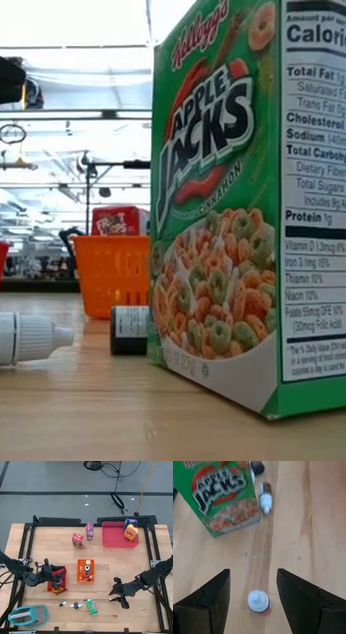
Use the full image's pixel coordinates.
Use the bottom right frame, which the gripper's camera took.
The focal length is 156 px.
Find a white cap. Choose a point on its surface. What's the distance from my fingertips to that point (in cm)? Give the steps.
Where the fingertips would meet: pixel (253, 575), depth ≈ 10.9 cm
White cap: pixel (258, 602), depth ≈ 13.1 cm
Ahead = object depth - fingertip depth = 13.1 - 10.9 = 2.2 cm
Right of the fingertips ≈ 0.6 cm
Down from the fingertips ≈ 2.7 cm
Total distance = sqrt(ahead^2 + right^2 + down^2) = sqrt(2.2^2 + 0.6^2 + 2.7^2) = 3.5 cm
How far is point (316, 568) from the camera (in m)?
0.17
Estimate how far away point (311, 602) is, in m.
0.07
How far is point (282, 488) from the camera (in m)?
0.23
